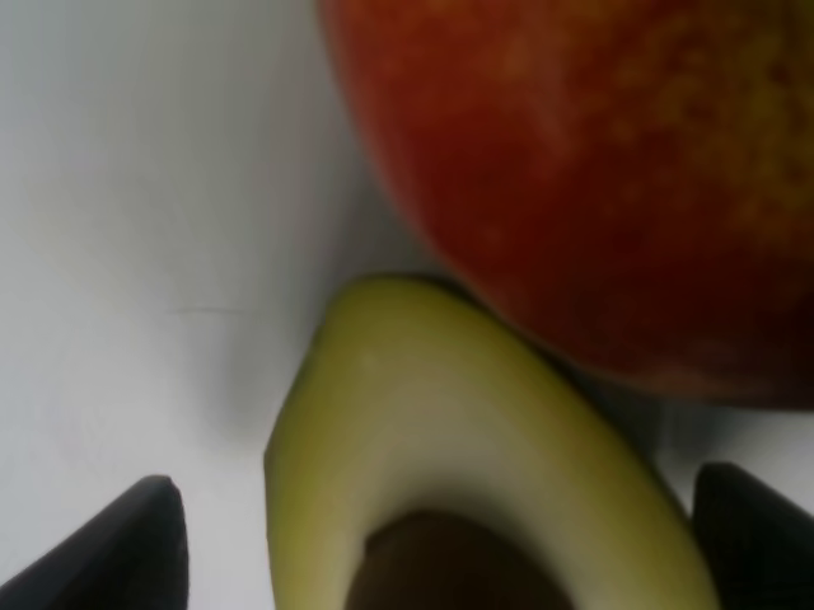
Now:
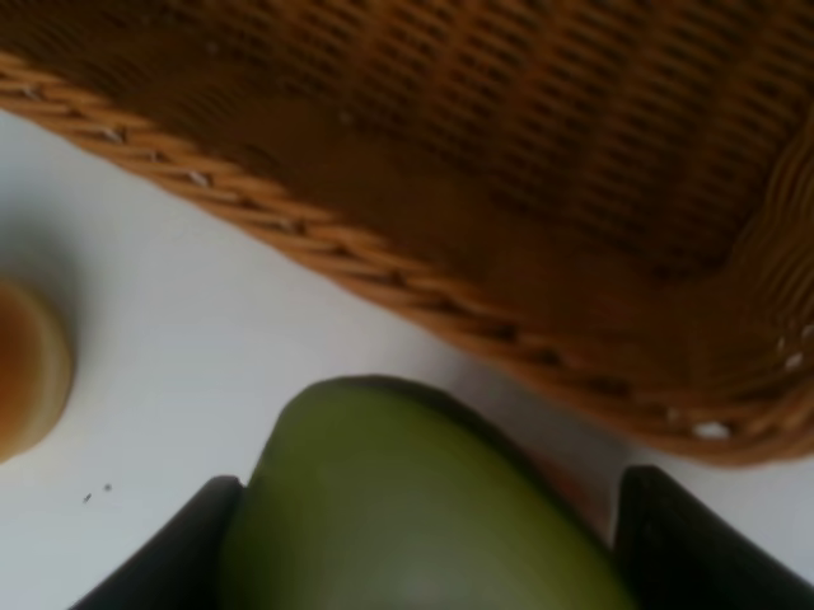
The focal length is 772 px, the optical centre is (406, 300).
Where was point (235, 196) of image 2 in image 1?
out of view
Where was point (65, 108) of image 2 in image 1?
out of view
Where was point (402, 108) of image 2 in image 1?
out of view
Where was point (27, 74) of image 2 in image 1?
out of view
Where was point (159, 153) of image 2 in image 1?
out of view
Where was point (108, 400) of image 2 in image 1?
out of view
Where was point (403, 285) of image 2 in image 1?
out of view
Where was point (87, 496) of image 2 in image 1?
out of view
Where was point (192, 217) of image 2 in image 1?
out of view
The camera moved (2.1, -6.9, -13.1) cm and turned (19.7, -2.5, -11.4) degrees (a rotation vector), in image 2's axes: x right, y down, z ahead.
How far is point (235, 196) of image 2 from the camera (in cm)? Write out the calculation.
In image 1: out of view, so can't triangulate
Depth by eye ≈ 19.3 cm
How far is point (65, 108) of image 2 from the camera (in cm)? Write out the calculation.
In image 1: out of view, so can't triangulate
Depth by eye ≈ 20.1 cm
